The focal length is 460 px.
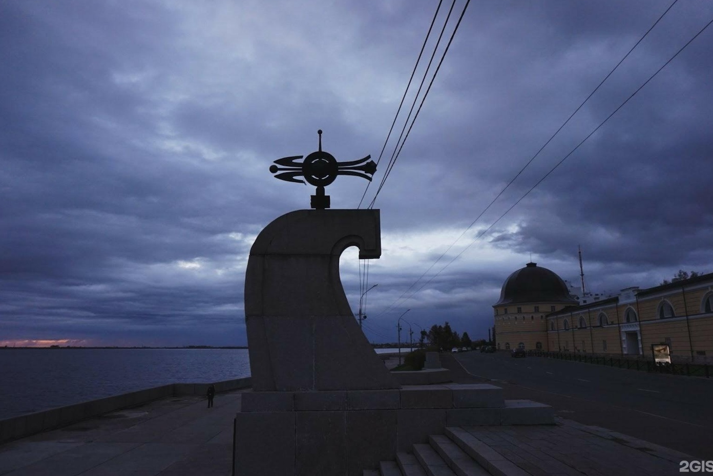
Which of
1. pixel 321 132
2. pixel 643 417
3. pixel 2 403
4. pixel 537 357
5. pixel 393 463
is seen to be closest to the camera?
pixel 393 463

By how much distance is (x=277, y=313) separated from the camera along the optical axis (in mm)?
9985

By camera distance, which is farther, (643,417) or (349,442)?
(643,417)

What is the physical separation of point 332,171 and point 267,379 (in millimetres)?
4954

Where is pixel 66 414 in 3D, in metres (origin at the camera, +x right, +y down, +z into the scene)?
(-10.24, 6.24, 16.24)

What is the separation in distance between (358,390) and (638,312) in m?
53.8

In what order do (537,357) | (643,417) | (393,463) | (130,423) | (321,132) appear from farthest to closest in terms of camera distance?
1. (537,357)
2. (130,423)
3. (643,417)
4. (321,132)
5. (393,463)

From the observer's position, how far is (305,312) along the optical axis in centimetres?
999

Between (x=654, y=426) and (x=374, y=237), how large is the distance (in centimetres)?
926

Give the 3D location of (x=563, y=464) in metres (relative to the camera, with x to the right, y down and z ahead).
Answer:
(3.06, 3.37, 6.79)

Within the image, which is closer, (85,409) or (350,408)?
(350,408)

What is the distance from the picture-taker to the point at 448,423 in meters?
9.54

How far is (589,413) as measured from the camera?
14.9 m

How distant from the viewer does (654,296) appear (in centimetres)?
4840

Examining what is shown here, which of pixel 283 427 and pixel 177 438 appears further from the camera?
pixel 177 438

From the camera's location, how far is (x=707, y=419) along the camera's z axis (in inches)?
543

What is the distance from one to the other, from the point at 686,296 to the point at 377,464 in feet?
146

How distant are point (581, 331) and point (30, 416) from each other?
76.1 meters

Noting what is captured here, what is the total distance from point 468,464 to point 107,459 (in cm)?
936

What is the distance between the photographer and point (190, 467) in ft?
36.0

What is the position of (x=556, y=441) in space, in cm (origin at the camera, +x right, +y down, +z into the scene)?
(359, 368, 825)

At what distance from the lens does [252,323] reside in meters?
9.88

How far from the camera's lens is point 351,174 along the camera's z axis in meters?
11.3
